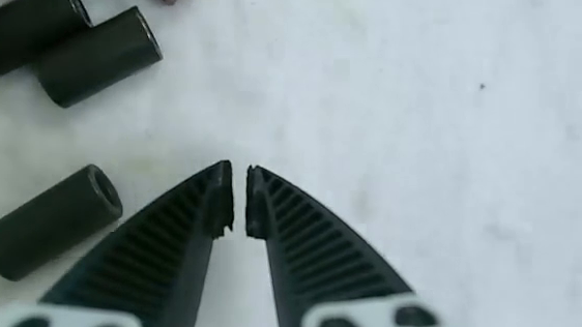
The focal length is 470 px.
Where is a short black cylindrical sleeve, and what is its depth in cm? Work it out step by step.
Location: (52, 221)
Edges: (35, 198), (67, 250)
Size in pixels = √((67 − 35)² + (250 − 198)²) = 61 px
True size ≈ 1.7 cm
Depth = focal length × true size ÷ size in pixels = 470 × 1.7 ÷ 61 = 13.1 cm
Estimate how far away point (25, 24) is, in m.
0.136
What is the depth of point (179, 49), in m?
0.153
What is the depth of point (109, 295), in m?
0.082
